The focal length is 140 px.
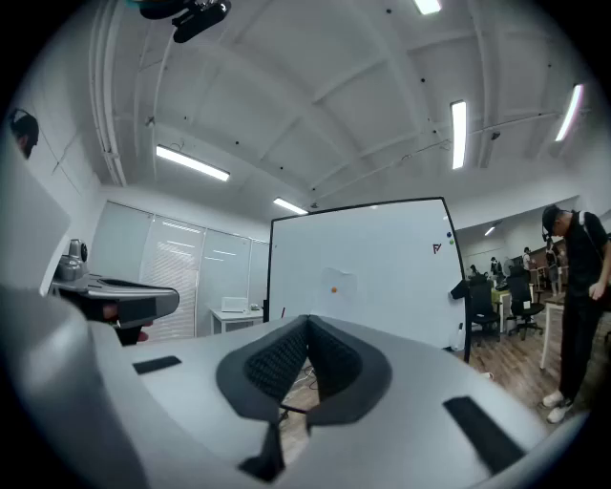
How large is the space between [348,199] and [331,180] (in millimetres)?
1053

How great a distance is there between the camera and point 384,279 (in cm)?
74.9

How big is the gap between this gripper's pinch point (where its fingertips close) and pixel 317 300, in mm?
790

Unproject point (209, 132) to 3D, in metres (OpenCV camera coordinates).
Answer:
(-1.919, -2.211, 2.092)

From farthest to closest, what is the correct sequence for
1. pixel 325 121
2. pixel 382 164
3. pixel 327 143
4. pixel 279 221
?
pixel 382 164
pixel 327 143
pixel 325 121
pixel 279 221

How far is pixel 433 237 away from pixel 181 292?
379.6 cm

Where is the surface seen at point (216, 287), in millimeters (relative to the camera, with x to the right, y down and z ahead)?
(-2017, 953, 2834)

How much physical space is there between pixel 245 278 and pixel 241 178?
99.00 inches

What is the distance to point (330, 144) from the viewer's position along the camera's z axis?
249.2 cm

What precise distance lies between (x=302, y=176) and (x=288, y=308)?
3.485 m

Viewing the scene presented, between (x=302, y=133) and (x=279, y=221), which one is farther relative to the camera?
(x=302, y=133)

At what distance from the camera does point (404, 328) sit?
24.99 inches

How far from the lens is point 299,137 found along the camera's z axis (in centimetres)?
246.4

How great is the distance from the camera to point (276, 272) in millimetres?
985

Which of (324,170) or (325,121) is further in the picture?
(324,170)

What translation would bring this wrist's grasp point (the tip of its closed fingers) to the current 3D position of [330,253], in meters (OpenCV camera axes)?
(0.157, 0.006, 0.790)

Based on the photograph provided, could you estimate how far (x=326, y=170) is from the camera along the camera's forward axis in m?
3.371

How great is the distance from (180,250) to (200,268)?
57.0 centimetres

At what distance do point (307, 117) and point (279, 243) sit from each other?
2.313 meters

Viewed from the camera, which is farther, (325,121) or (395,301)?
(325,121)

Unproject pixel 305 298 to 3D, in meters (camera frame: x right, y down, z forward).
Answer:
(-0.012, 0.339, 0.868)

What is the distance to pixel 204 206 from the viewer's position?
117.40 inches

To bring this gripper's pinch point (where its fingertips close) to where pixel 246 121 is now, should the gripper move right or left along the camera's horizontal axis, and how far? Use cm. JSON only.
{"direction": "left", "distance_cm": 108.9}

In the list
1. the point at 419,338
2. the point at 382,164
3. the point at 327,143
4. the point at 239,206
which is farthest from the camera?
the point at 239,206

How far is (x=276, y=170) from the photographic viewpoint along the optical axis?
10.683 feet

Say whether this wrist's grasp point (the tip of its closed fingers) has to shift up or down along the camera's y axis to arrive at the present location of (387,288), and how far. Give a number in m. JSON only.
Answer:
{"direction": "down", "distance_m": 0.198}

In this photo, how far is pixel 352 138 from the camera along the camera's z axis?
2521 millimetres
